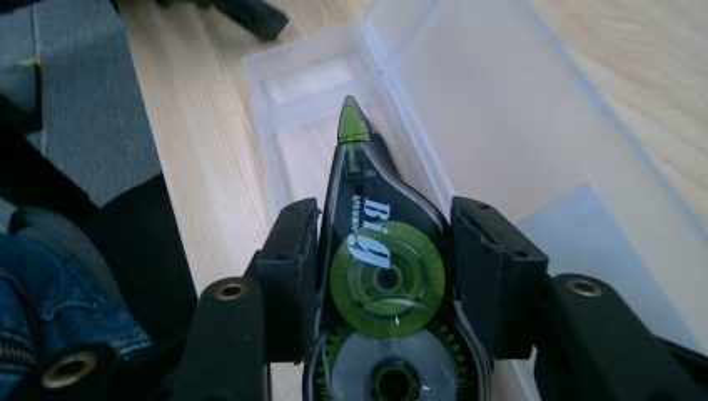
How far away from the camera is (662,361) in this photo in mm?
50

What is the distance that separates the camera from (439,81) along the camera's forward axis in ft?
0.69

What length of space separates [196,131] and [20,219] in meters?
0.20

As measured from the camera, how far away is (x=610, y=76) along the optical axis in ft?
0.65

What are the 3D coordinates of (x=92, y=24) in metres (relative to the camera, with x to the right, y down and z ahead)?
(-0.914, -0.617, 1.262)

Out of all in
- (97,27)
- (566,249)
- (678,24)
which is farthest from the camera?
(97,27)

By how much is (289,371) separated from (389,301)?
93 mm

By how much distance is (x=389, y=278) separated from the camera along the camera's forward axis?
0.292 ft

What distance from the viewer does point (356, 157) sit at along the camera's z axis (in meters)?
0.10

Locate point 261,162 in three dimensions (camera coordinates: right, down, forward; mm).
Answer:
(-52, -21, 204)

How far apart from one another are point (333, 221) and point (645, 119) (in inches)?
7.37

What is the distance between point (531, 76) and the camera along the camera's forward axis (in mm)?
205

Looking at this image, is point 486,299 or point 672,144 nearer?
point 486,299

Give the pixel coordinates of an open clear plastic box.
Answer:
[491, 107]

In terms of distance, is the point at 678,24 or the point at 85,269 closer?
the point at 678,24

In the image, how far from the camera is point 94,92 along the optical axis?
3.715 feet

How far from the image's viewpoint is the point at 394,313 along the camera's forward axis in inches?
3.43

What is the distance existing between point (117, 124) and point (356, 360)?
1235mm
